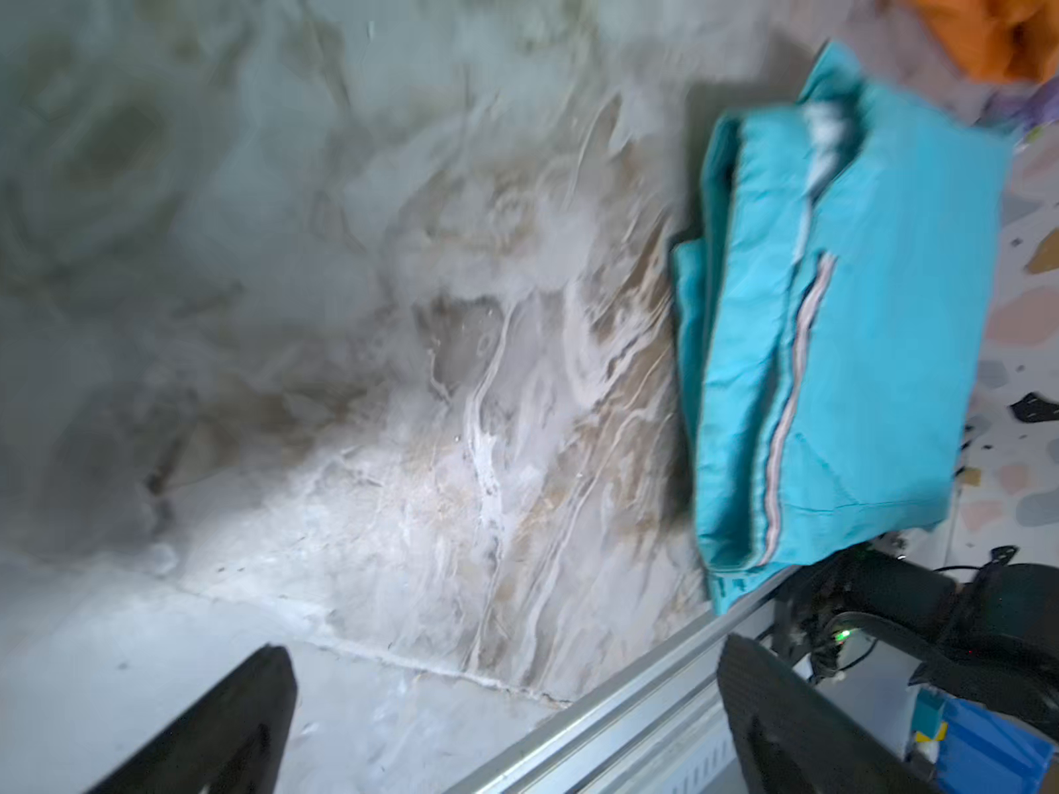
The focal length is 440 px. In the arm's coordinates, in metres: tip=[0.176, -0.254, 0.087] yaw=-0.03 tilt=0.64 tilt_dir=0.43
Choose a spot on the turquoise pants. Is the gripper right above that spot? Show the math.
Turquoise pants: pixel (877, 309)
Where the gripper would land: (393, 523)
Error right in the image ≈ 0.290 m
Error up in the image ≈ 0.068 m
Image right, in the arm's axes = (cos(yaw), sin(yaw)) = (cos(-0.03), sin(-0.03)) = (1.000, -0.030)
Image up, in the arm's axes = (-sin(yaw), cos(yaw)) = (0.030, 1.000)
Move = error right × image right + error up × image up = 0.290 × (1.000, -0.030) + 0.068 × (0.030, 1.000) = (0.292, 0.059) m
Goal = tip + move = (0.176, -0.254) + (0.292, 0.059) = (0.468, -0.195) m
Distance to move = √(0.292² + 0.059²) = 0.298 m
Lined up (within 0.02 m)? 0.298 ≥ 0.02, so no
